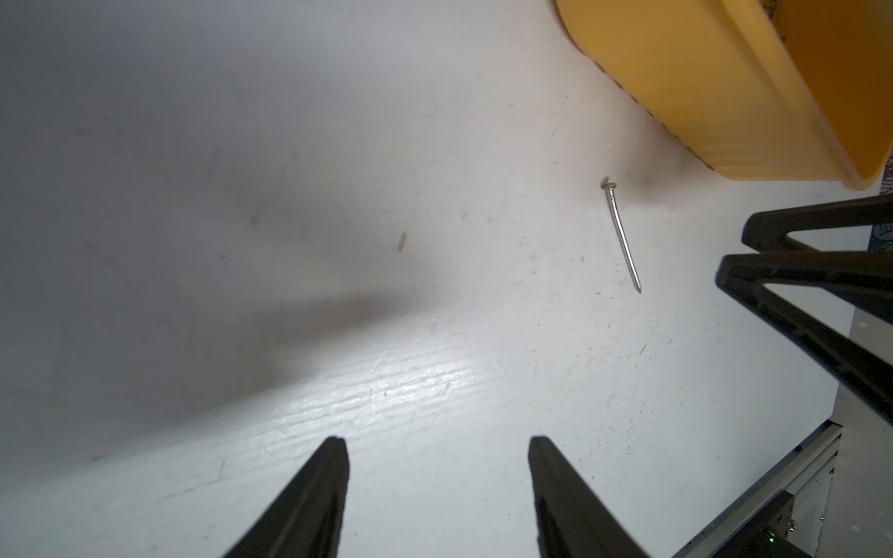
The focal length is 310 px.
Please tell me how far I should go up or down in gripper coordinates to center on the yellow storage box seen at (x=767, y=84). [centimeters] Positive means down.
-9.4
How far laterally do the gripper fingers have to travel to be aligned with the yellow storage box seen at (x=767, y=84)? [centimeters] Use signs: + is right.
12.2
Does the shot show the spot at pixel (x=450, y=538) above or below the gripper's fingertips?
below
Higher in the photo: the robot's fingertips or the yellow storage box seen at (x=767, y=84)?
the yellow storage box seen at (x=767, y=84)
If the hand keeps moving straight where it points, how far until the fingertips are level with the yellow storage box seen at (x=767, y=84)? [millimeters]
71
